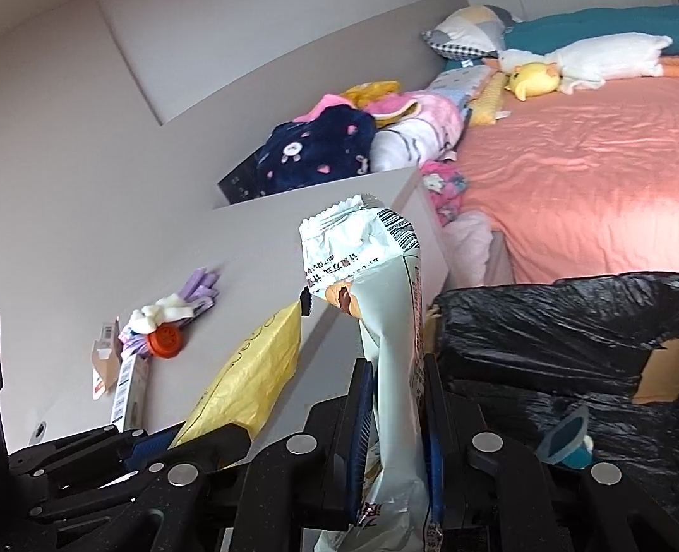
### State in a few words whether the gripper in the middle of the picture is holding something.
Yes, it is holding a wrapper

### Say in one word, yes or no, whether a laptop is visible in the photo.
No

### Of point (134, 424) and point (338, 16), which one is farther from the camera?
point (338, 16)

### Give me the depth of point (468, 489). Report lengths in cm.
6.5

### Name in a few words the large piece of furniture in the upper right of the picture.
A bed

